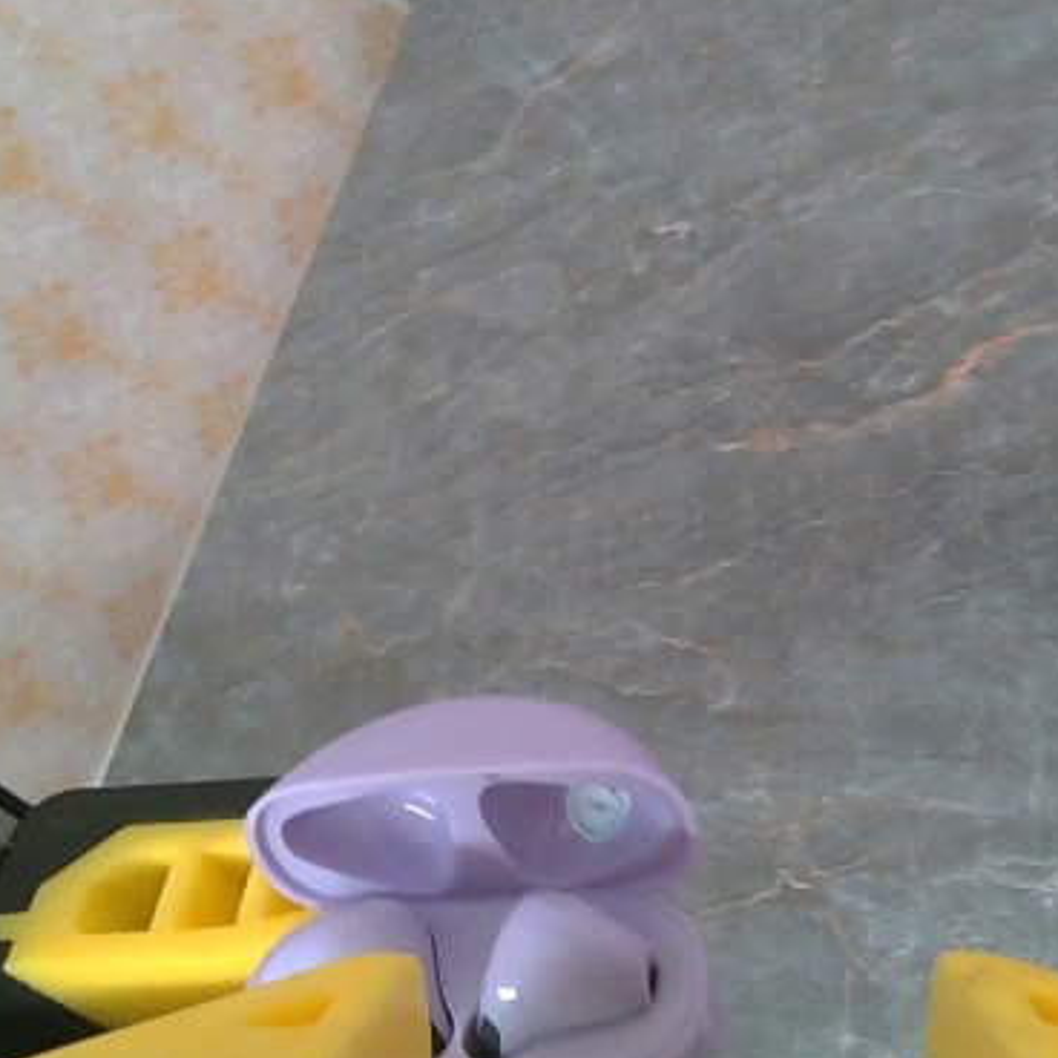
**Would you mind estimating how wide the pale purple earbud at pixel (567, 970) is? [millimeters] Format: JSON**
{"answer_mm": 15}

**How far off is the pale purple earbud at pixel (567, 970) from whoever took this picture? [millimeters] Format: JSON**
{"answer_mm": 105}

